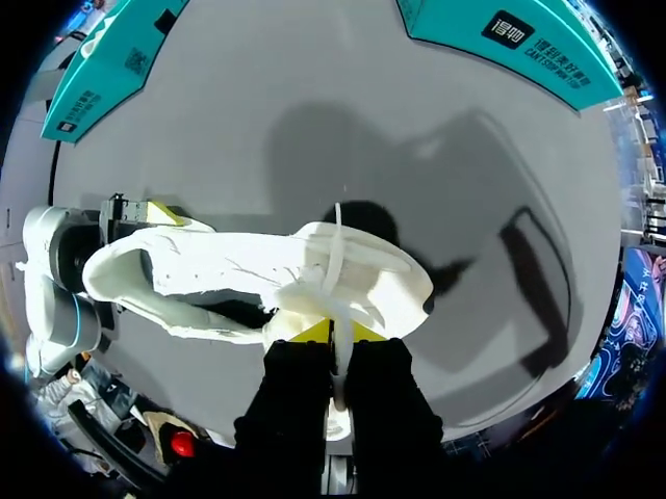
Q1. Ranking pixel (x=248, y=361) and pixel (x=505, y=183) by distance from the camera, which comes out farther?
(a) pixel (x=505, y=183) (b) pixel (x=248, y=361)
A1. b

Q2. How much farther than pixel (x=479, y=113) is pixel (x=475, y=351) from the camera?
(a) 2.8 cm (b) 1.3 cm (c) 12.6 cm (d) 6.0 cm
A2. a

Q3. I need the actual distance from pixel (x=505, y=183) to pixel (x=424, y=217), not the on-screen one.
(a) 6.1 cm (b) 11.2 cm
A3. b

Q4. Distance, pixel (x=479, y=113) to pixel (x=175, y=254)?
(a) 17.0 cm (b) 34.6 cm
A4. b

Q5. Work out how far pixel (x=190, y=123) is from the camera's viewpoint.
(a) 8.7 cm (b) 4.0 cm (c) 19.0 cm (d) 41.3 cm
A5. c

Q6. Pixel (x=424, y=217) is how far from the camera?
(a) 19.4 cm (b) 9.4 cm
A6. a

